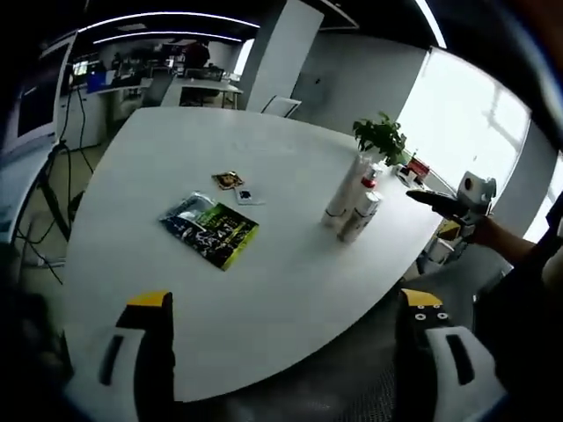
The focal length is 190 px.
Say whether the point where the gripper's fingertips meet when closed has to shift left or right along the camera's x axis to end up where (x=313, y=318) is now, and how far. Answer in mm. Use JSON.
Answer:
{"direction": "right", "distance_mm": 46}

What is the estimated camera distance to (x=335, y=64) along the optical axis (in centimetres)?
256.3

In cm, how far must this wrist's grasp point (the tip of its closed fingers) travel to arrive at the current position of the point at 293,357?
15.7

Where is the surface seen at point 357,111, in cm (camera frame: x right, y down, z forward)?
(117.0, -158.5, 250.6)

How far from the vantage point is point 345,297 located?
28.6 cm

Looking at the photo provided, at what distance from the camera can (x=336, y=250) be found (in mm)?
370

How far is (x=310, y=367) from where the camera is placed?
7.23 inches

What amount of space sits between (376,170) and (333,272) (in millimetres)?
229

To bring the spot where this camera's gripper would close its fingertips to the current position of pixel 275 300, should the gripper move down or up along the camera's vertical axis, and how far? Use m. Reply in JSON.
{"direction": "down", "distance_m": 0.082}

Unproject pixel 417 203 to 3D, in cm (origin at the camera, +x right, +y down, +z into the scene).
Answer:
(77.0, -3.7, 87.5)

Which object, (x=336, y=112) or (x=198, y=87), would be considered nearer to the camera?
(x=198, y=87)

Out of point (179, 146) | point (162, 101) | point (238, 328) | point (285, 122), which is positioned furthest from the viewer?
point (162, 101)

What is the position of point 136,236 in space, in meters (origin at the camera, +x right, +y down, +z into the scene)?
(-0.244, 0.045, 0.231)

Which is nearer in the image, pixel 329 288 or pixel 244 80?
pixel 329 288

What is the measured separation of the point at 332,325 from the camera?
0.782 ft

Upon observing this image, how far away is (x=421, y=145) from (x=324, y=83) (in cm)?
212.0

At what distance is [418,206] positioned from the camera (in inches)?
32.89

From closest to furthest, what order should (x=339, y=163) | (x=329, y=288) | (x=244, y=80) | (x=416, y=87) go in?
(x=329, y=288), (x=339, y=163), (x=416, y=87), (x=244, y=80)

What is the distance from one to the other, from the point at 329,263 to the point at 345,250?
0.07 m

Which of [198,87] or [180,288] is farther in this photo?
[198,87]

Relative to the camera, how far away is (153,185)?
1.081ft

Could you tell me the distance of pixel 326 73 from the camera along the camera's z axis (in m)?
2.75

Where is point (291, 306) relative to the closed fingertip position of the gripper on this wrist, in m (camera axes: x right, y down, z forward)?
(0.013, 0.092, 0.123)

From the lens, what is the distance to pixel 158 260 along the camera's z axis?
0.733 ft

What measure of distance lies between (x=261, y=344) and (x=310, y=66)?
4274mm

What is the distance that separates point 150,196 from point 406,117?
9.489 feet

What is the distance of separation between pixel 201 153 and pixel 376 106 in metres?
2.77
